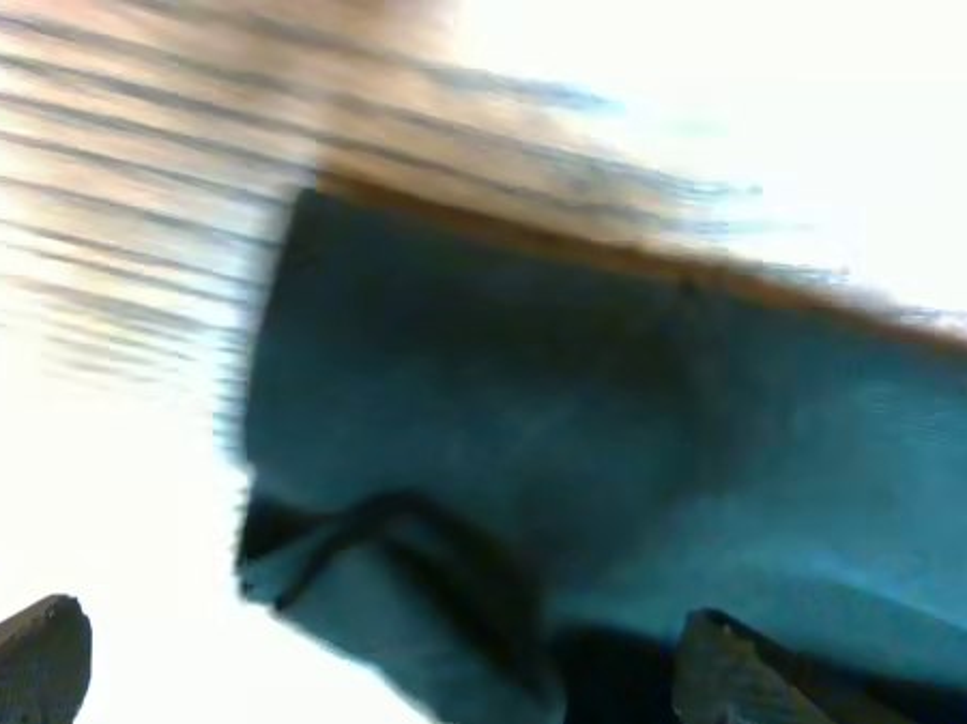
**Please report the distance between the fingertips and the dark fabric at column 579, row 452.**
Estimated at 60 millimetres.

